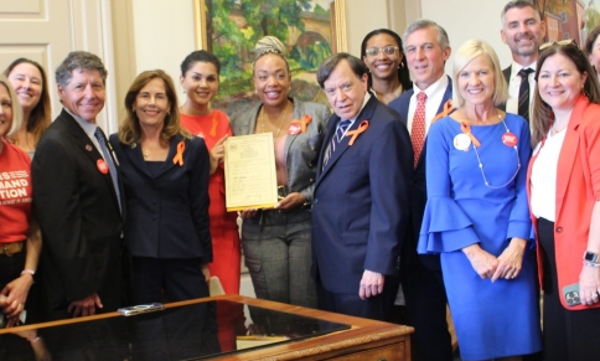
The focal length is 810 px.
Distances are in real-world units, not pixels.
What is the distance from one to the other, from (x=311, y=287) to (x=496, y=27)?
9.68ft

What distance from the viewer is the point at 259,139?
350 cm

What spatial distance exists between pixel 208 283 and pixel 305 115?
0.87m

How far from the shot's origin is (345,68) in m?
3.35

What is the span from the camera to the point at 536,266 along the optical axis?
3222 millimetres

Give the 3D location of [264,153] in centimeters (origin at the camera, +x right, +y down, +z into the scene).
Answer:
(-15, -12, 348)

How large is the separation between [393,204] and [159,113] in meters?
1.02

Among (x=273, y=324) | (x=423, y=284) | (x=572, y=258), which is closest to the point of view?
(x=273, y=324)

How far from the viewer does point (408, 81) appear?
415 centimetres

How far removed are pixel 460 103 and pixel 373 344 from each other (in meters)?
1.30

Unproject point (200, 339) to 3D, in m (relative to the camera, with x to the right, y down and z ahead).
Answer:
(-0.28, 0.44, 2.25)

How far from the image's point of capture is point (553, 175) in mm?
3080

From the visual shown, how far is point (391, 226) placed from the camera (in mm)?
3199

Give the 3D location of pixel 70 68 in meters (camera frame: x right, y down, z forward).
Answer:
(-0.92, -0.45, 3.21)

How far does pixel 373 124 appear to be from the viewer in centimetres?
333

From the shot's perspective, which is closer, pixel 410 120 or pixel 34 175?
pixel 34 175

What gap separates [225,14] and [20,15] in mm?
1415

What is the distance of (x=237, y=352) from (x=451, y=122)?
1533 millimetres

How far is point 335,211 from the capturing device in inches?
131

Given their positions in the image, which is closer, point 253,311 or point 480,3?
point 253,311

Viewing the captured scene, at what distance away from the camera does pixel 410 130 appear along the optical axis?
3.68 m

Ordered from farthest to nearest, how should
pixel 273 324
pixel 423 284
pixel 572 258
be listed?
pixel 423 284, pixel 572 258, pixel 273 324
